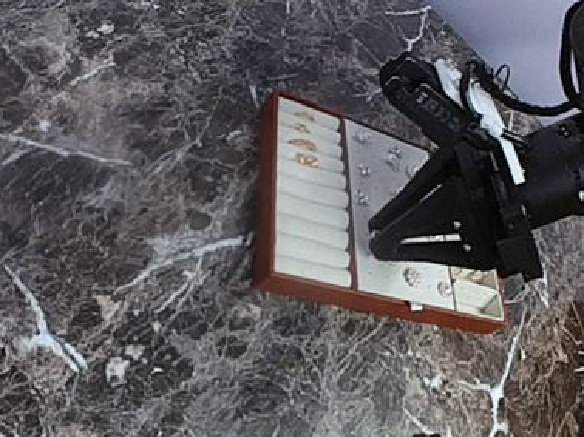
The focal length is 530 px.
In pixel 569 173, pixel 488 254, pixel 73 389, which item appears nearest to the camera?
pixel 73 389

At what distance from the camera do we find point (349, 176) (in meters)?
0.387

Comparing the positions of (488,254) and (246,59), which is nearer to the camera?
(488,254)

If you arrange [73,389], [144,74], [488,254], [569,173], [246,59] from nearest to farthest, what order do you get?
[73,389] < [569,173] < [488,254] < [144,74] < [246,59]

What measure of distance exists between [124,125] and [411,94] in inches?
7.50

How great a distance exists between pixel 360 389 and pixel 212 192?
0.536ft

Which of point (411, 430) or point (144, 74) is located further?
point (144, 74)

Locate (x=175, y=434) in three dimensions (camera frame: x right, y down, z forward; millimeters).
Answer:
(-60, 116, 264)

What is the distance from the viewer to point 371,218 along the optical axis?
1.167 feet

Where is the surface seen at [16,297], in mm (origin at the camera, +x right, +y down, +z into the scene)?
(-146, 44, 254)

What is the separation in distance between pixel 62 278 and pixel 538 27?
68.5 cm

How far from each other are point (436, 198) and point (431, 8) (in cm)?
46.3

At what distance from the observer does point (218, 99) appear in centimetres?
39.3

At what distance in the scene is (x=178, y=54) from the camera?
396 millimetres

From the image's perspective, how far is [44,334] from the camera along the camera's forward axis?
25.3cm

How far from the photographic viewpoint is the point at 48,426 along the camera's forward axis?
23.2 cm

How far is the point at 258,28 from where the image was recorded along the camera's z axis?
460 mm

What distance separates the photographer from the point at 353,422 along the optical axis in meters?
0.318

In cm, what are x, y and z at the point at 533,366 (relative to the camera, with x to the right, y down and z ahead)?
(21.5, 13.2, 42.6)

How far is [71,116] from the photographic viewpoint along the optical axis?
1.056 feet

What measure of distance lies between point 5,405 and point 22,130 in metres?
0.169

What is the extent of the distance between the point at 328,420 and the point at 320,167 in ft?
0.571
